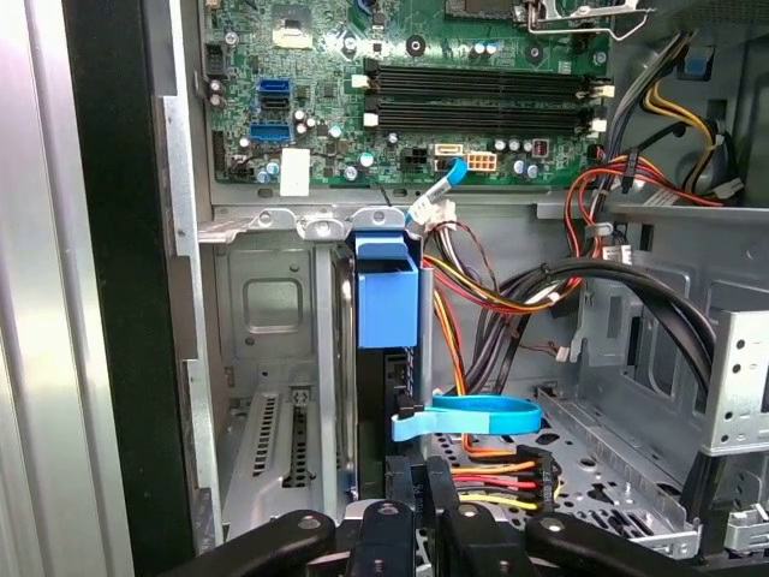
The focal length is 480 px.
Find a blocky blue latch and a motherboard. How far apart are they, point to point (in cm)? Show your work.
Blocky blue latch: pixel (388, 273), depth ≈ 16.2 cm
Motherboard: pixel (377, 90), depth ≈ 27.6 cm
Gap across the image ≈ 11.2 cm
Depth gap = 27.6 - 16.2 = 11.4 cm
Total distance = sqrt(gap across the image^2 + depth gap^2) = sqrt(11.2^2 + 11.4^2) = 16.0 cm
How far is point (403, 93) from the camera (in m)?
0.28
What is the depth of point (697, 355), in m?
0.22
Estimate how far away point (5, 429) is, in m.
0.30
